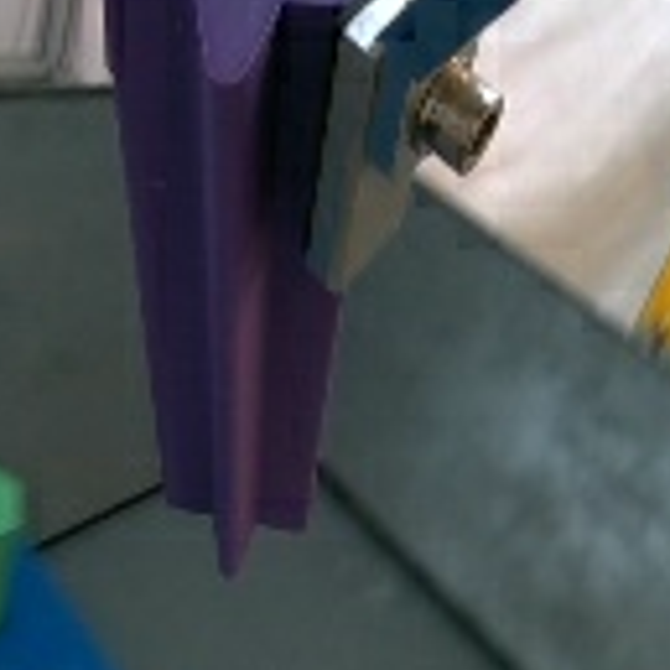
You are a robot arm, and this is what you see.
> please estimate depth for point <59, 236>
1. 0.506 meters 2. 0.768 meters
1
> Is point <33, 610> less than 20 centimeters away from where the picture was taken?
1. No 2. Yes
1
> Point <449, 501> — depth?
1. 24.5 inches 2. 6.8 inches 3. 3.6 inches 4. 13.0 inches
1
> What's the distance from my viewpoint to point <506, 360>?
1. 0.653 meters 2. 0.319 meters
1
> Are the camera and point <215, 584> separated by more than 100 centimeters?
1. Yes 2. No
2
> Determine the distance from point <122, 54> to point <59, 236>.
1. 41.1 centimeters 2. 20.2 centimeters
1
